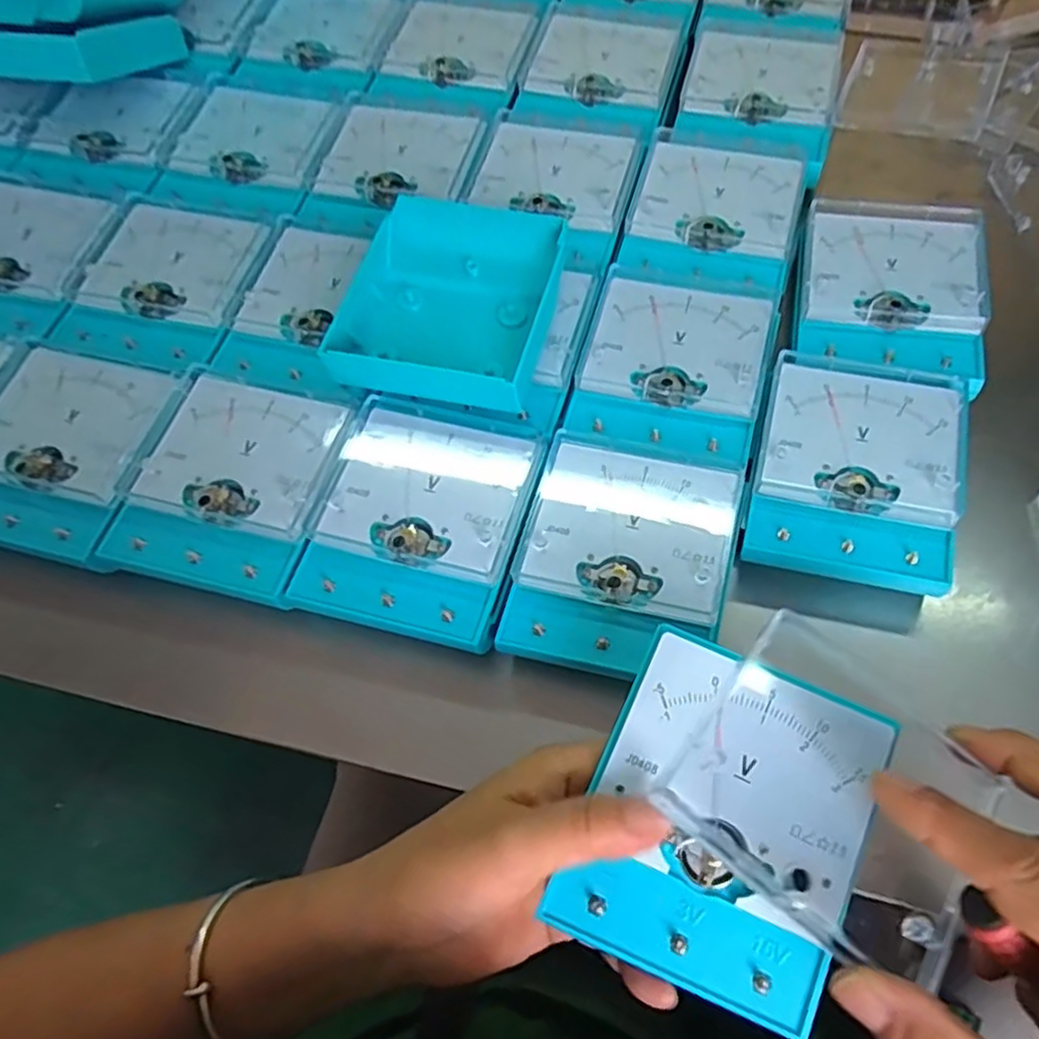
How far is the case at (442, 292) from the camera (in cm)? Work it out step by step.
Endpoints: (350, 284), (550, 324)
Actual size ≈ 11.1 cm
Size in the image = sqrt((550 - 350)^2 + (324 - 284)^2) = 204 px
Focal length ≈ 690 px
Depth = focal length * actual size / size in the image = 690 * 11.1 / 204 = 37.5 cm
